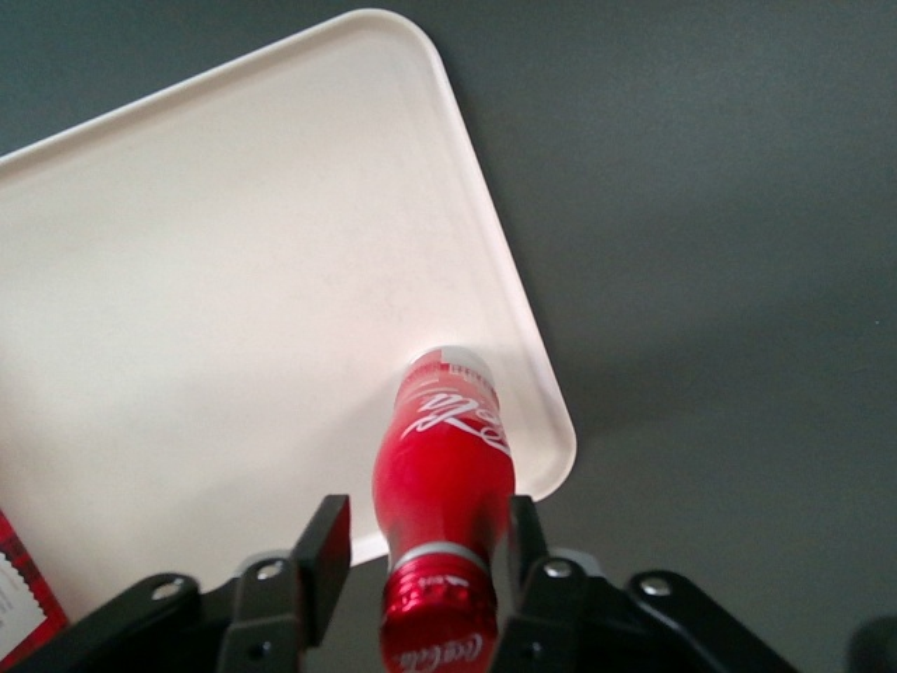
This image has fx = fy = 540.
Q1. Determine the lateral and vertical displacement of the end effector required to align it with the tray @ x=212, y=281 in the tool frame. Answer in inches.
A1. left 4.5 in, up 2.6 in

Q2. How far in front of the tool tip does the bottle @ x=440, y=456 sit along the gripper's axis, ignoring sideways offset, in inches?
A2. about 0.4 in

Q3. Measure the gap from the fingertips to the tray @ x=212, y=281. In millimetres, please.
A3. about 183 mm

